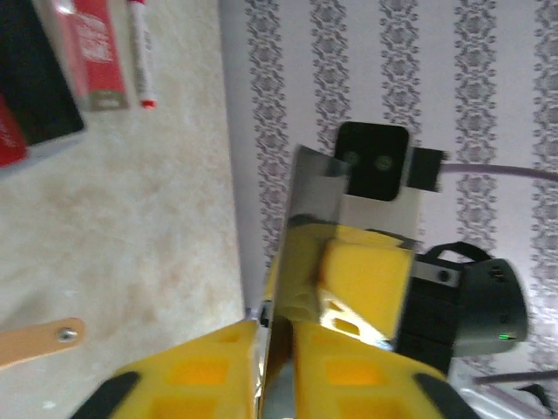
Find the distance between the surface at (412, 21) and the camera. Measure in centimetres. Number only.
64.9
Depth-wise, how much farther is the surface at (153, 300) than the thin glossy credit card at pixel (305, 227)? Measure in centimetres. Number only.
29.0
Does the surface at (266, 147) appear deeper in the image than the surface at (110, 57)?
Yes
